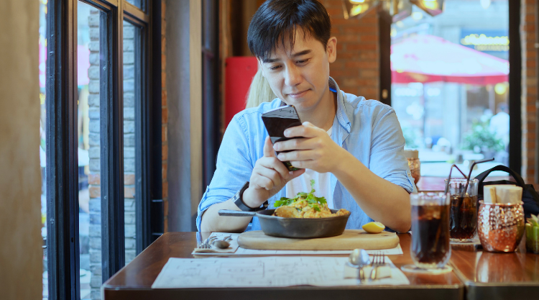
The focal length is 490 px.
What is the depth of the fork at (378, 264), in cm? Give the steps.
Edges: (378, 253), (376, 278)
Real size across the view ≈ 4.8 cm
Size in pixels = √((378 - 376)² + (278 - 253)²) = 25 px
Depth = focal length × real size / size in pixels = 490 × 4.8 / 25 = 94.1 cm
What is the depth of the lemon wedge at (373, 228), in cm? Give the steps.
Edges: (362, 227), (385, 227)
Real size across the view ≈ 5.4 cm
Size in pixels = 385 - 362 = 23 px
Depth = focal length × real size / size in pixels = 490 × 5.4 / 23 = 115.0 cm
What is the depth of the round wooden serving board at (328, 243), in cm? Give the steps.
Edges: (237, 239), (399, 239)
Real size across the view ≈ 35.4 cm
Size in pixels = 399 - 237 = 162 px
Depth = focal length × real size / size in pixels = 490 × 35.4 / 162 = 107.1 cm
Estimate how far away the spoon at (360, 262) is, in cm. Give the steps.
Edges: (360, 248), (360, 280)
Real size across the view ≈ 5.9 cm
Size in pixels = 280 - 248 = 32 px
Depth = focal length × real size / size in pixels = 490 × 5.9 / 32 = 90.3 cm
